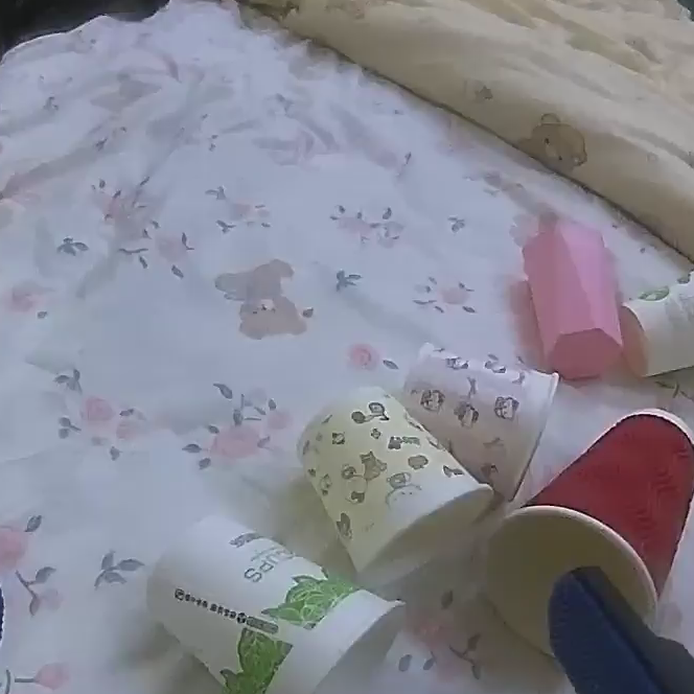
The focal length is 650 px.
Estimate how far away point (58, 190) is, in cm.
43.5
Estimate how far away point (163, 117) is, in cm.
52.1
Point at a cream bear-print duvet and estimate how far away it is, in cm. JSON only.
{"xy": [688, 110], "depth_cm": 57.2}
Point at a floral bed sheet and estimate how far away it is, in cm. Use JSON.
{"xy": [164, 214], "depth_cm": 43.6}
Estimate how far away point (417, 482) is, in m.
0.252
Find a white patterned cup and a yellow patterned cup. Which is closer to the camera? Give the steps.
White patterned cup: at (479, 407), depth ~ 29.5 cm
Yellow patterned cup: at (391, 481), depth ~ 25.5 cm
Comparison: 25.5 < 29.5
Closer: yellow patterned cup
